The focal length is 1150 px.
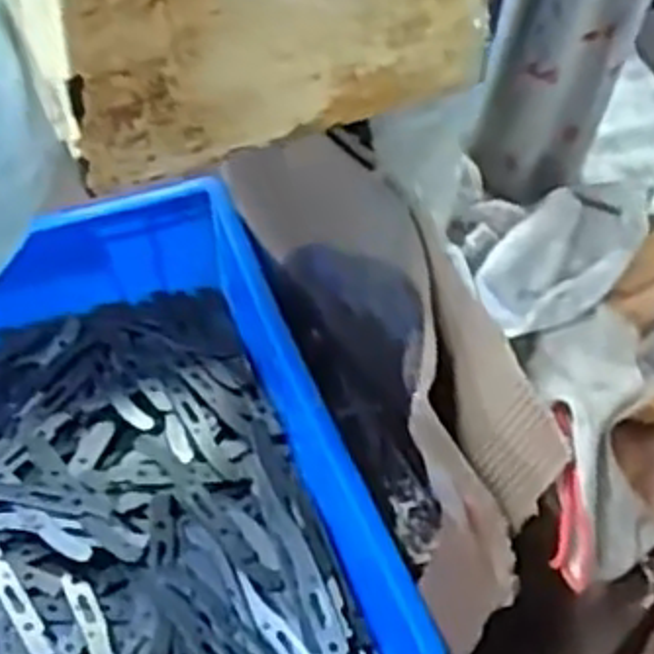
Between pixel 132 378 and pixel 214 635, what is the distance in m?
0.23

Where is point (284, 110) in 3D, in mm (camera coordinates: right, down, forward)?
(-18, -94, 502)

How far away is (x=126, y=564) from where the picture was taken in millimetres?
749

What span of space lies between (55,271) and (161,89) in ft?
1.38

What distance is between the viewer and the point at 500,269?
58.3 centimetres

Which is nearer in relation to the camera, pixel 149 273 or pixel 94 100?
pixel 94 100

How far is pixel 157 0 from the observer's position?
426 mm

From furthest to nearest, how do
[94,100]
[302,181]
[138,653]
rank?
[302,181] > [138,653] > [94,100]

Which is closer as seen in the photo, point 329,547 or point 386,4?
point 386,4

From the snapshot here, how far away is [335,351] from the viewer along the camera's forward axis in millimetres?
802

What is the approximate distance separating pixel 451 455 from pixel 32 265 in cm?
42.2

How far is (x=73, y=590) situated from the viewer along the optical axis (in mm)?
740

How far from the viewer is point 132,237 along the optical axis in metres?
0.86

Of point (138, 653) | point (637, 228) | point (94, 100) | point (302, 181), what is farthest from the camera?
point (302, 181)

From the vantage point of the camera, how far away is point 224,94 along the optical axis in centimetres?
48.1

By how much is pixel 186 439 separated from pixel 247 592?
0.13 m

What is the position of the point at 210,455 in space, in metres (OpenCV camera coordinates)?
(-0.083, 0.091, 0.807)

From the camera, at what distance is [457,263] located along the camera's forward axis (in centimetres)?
58.3

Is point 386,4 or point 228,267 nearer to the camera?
point 386,4

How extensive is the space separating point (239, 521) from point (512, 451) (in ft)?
0.87

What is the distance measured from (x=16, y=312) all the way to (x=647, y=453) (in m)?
0.50

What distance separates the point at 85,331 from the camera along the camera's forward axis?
2.907ft

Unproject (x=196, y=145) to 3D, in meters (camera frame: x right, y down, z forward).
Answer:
(-0.056, -0.078, 0.497)
